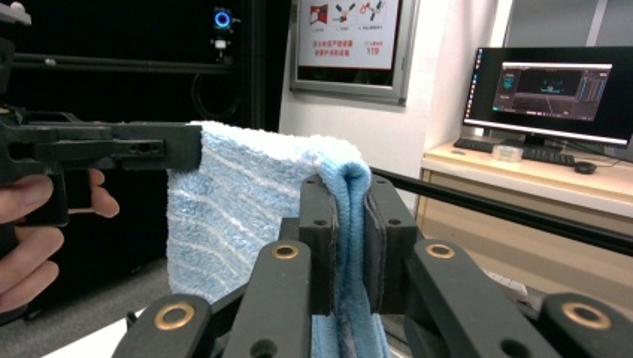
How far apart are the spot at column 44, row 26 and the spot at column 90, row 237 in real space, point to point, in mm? 807 mm.
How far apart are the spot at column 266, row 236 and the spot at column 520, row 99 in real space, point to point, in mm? 1585 mm.
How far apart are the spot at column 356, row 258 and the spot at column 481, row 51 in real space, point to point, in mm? 1665 mm.
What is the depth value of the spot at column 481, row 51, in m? 1.461 m.
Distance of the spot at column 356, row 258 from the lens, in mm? 94 mm.
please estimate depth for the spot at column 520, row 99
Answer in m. 1.394 m.
